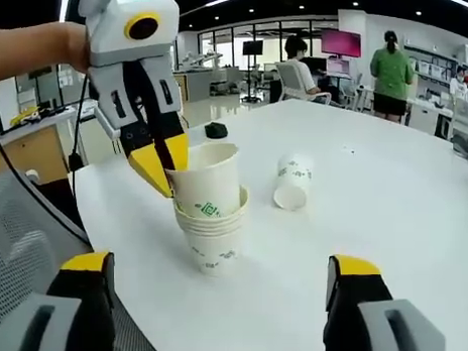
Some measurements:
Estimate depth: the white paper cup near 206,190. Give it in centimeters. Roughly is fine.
The estimated depth of the white paper cup near 206,190 from the camera is 17 centimeters.
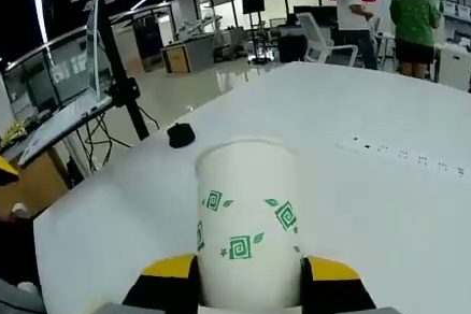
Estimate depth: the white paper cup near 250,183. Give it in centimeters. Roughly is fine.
The estimated depth of the white paper cup near 250,183 from the camera is 10 centimeters.
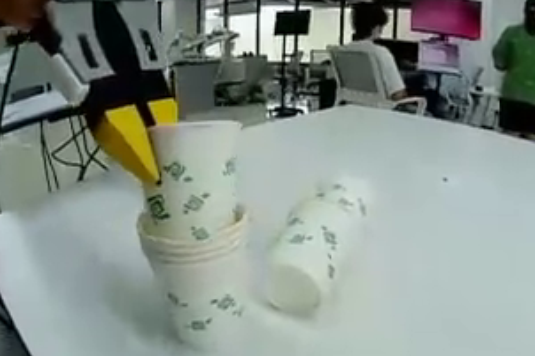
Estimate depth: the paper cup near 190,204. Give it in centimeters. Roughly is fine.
The estimated depth of the paper cup near 190,204 from the camera is 21 centimeters.
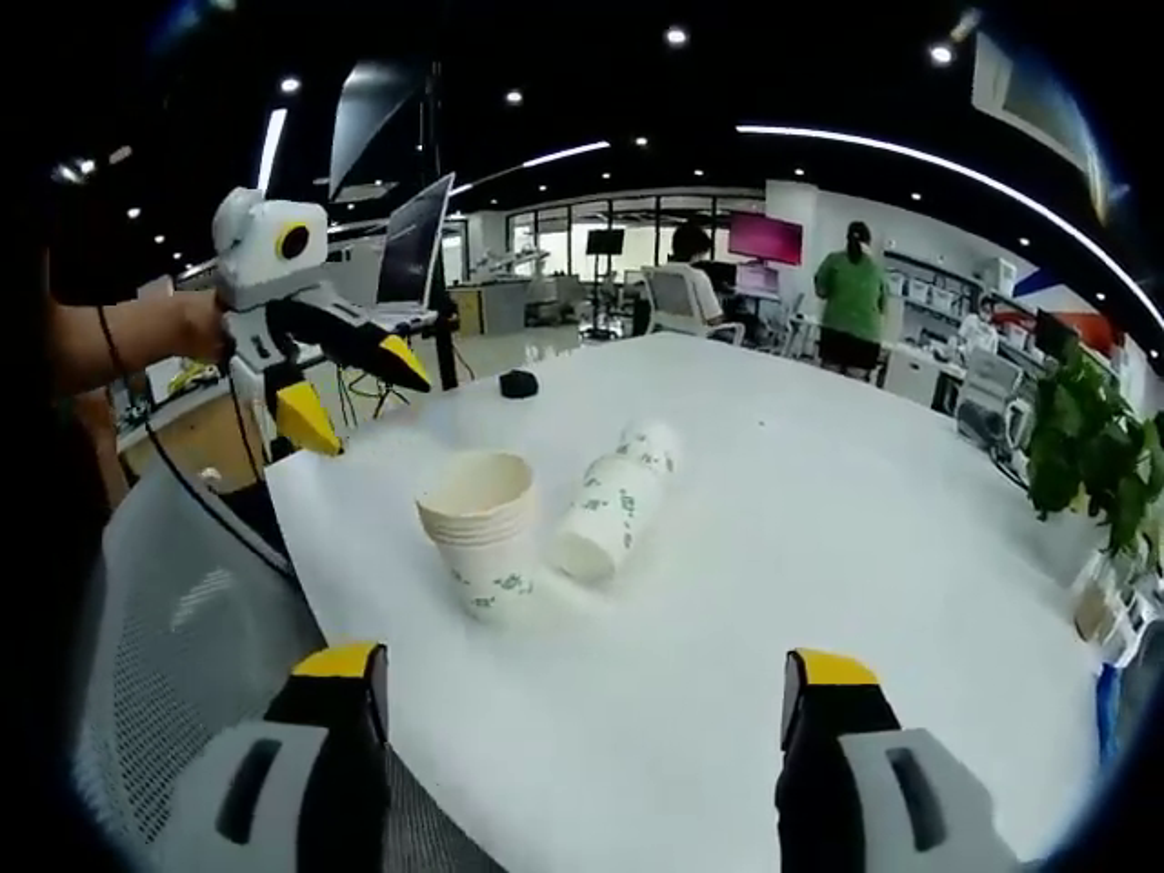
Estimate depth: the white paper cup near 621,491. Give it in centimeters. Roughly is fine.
The estimated depth of the white paper cup near 621,491 from the camera is 29 centimeters.
